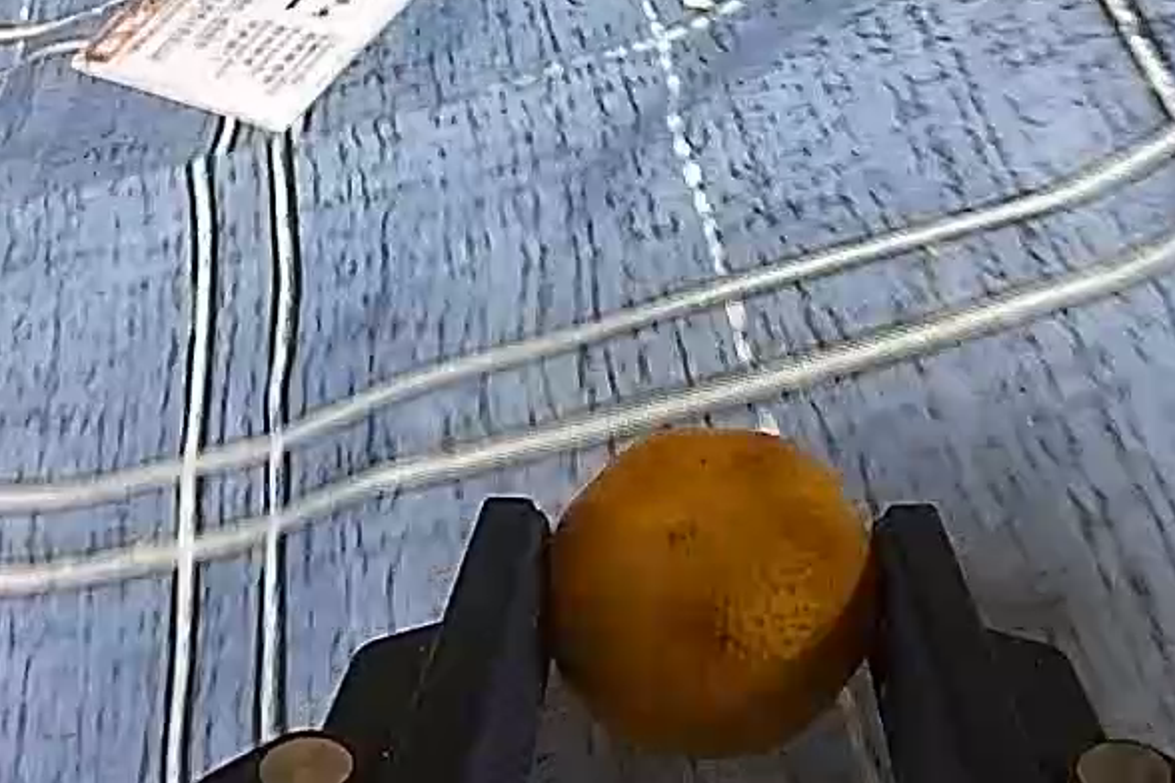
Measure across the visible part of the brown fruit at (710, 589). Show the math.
Physical size: about 3.0 cm
Endpoints: (710, 430), (710, 756)
Size in the image = 756 - 430 = 326 px
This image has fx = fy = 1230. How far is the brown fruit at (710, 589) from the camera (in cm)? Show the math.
Depth = focal length * physical size / size in the image = 1230 * 3.0 / 326 = 11.3 cm
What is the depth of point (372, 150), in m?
0.215
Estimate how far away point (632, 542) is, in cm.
10.6
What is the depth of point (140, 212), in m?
0.216
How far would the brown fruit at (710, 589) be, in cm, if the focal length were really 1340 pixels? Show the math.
Depth = focal length * physical size / size in the image = 1340 * 3.0 / 326 = 12.3 cm
